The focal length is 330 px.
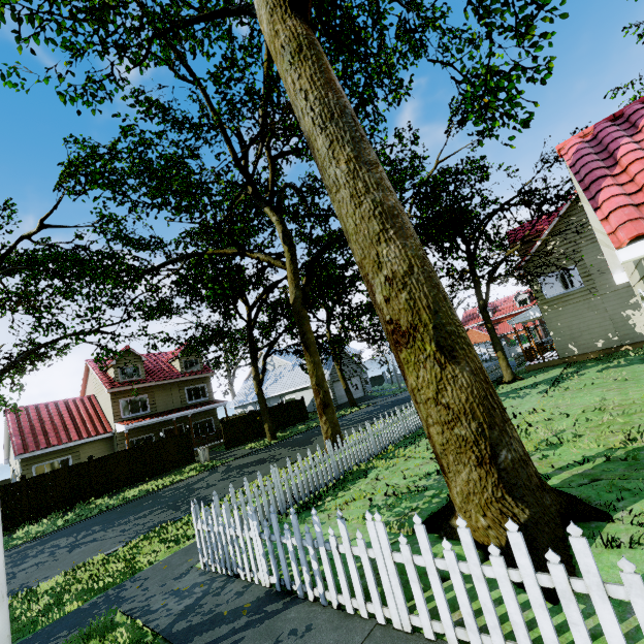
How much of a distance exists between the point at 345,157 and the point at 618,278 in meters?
9.83

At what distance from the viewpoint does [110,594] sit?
6.09 metres

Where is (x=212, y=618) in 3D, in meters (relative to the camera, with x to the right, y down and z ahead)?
(-1.47, 3.96, 4.41)

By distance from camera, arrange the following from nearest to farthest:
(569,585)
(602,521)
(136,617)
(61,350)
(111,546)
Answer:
(569,585) < (602,521) < (136,617) < (111,546) < (61,350)

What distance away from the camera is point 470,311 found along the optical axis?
64.2 metres

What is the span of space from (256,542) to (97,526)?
35.2 feet

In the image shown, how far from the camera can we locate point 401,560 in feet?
11.0

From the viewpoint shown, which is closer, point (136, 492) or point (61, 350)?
point (136, 492)

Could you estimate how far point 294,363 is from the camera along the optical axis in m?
40.8

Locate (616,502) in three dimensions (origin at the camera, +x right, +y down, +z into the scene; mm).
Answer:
(3904, 2385, 4395)

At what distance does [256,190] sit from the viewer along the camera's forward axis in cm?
1639

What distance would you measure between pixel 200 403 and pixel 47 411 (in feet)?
34.4

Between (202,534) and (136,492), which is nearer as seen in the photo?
(202,534)

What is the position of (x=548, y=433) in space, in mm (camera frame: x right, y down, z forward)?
(5359, 2646, 7842)

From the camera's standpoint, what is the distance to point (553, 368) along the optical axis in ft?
62.6

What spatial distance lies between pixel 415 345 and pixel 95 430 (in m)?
26.8

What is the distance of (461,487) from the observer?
429 centimetres

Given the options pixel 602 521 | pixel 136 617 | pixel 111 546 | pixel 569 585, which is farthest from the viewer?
pixel 111 546

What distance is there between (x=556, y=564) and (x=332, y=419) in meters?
11.2

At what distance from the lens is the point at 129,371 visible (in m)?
25.6

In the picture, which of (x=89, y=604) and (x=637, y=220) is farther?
(x=89, y=604)

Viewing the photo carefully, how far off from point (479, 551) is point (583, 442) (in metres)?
4.23

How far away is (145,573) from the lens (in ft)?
21.7
